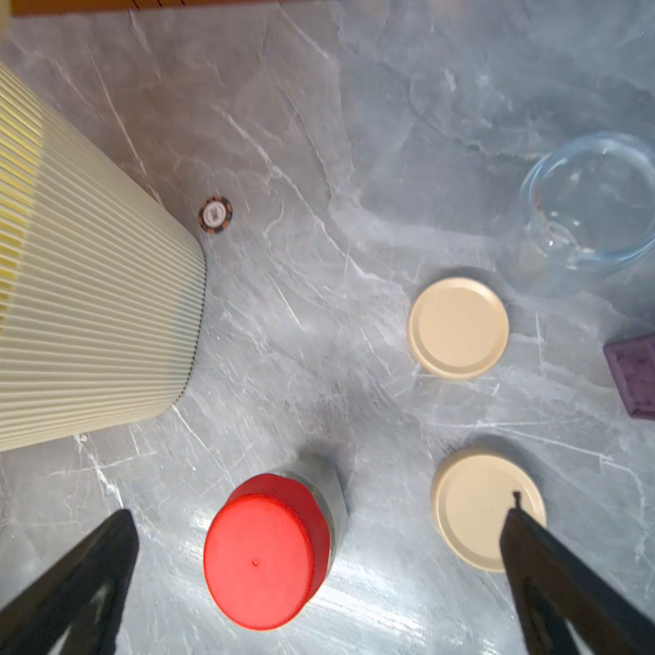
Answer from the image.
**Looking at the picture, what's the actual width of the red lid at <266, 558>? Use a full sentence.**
The red lid at <266, 558> is approximately 6.7 centimeters in width.

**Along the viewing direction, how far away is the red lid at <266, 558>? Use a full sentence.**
The distance between the lens and the red lid at <266, 558> is 20.2 centimeters.

